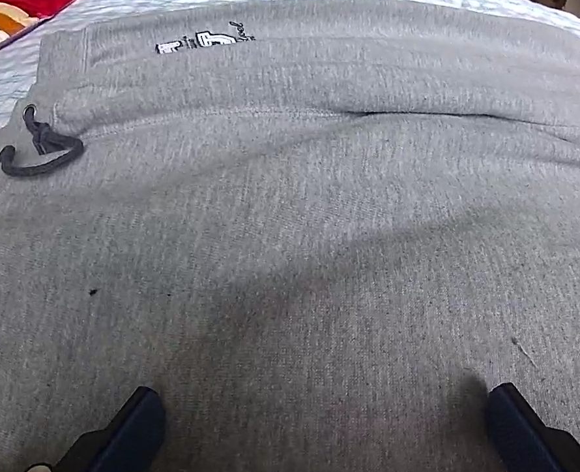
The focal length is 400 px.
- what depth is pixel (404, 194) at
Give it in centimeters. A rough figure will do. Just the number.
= 17
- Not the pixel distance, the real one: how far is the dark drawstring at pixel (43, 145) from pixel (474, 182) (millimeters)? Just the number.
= 226
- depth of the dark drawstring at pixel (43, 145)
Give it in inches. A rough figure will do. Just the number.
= 7
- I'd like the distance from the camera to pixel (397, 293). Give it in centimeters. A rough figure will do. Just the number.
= 13
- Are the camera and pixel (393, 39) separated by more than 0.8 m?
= Nope
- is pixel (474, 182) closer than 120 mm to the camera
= Nope
